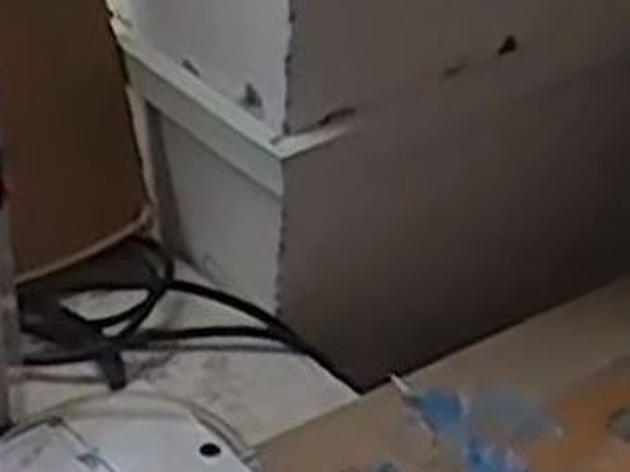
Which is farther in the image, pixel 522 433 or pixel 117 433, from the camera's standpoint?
pixel 522 433

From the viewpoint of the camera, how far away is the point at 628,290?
2.664 feet

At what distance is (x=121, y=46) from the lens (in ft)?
2.42

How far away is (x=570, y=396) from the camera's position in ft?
2.29

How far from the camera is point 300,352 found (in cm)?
71.7

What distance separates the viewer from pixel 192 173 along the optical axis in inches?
29.47

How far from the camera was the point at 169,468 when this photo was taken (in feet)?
1.86

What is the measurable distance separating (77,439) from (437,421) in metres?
0.18

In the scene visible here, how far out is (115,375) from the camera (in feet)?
2.26

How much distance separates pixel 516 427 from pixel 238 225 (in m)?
0.18

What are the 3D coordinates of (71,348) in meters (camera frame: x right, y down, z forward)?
(-0.120, 0.055, 0.700)

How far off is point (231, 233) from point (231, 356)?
0.233 ft

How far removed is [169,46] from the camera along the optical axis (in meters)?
0.72

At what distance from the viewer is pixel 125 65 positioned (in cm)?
73.7

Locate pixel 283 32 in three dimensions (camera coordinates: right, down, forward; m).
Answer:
(-0.014, -0.092, 0.650)

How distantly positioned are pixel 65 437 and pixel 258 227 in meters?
0.18

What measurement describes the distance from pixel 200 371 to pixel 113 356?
4.3cm

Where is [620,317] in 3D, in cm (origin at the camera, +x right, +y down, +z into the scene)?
(16.8, 4.5, 78.6)

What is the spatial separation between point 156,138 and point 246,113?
0.09 metres
